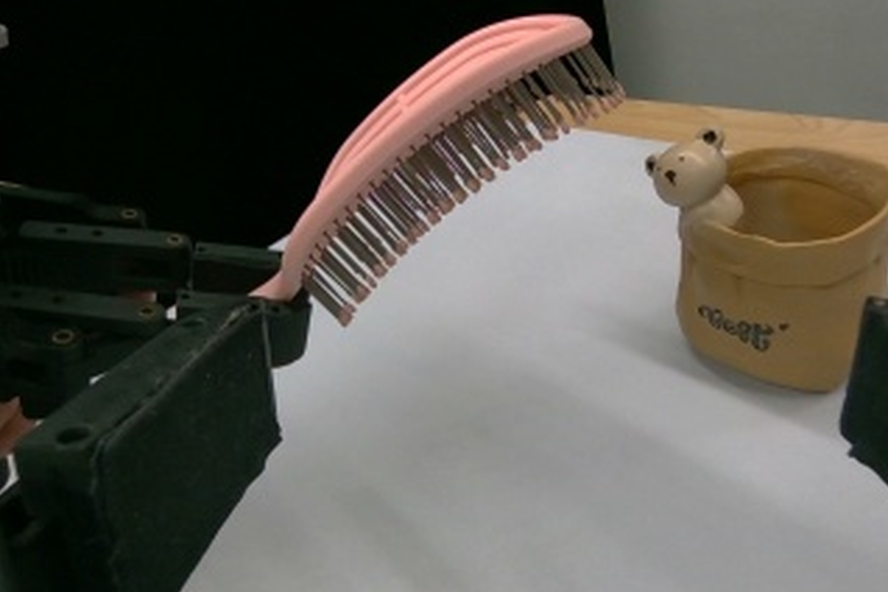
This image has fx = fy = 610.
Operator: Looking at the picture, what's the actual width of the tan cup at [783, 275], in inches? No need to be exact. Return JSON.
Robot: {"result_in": 3}
